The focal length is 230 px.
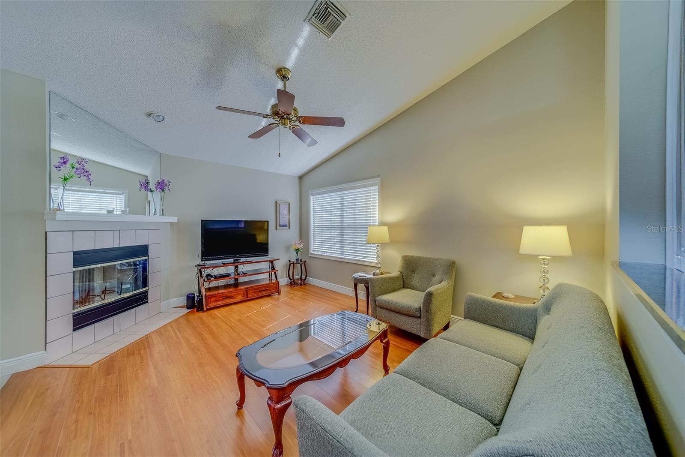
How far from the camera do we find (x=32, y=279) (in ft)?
6.78

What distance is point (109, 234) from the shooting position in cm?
267

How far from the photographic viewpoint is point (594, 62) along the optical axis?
2.00 meters

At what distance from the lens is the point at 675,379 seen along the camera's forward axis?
548 mm

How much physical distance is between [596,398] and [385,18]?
2.64 meters

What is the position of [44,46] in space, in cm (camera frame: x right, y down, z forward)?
(-234, -143, 180)

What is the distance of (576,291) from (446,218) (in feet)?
5.37

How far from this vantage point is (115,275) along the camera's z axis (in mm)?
2848

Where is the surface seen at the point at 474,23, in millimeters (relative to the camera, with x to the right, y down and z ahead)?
(1240, -1924, 2146)

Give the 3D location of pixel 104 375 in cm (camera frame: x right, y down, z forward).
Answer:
(-207, 128, 198)

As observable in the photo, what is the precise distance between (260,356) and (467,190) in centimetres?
276

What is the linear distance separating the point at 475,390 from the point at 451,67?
3.12m

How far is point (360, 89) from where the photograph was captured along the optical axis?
2.74 m

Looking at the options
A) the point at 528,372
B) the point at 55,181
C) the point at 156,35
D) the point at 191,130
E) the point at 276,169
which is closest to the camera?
the point at 528,372

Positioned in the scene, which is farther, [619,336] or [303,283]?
[303,283]

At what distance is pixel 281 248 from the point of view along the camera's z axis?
4.92 meters

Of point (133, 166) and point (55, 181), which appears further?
point (133, 166)

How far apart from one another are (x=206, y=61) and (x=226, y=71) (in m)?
0.17

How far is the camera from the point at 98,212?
2.61m

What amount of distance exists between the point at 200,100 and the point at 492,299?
3.57 meters

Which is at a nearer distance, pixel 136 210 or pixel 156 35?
pixel 156 35

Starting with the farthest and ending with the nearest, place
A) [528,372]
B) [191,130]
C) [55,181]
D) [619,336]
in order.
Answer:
1. [191,130]
2. [55,181]
3. [619,336]
4. [528,372]

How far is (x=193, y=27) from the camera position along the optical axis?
1.80 metres
